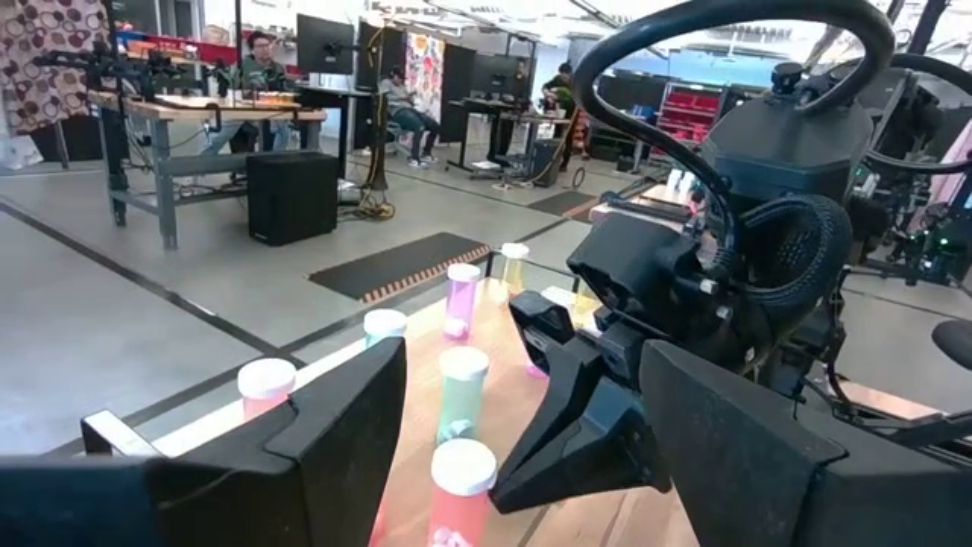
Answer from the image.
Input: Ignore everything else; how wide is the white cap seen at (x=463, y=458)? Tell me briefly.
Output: The white cap seen at (x=463, y=458): about 2.6 centimeters.
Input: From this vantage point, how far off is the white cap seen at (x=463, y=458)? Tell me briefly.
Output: Close to 20.3 centimeters.
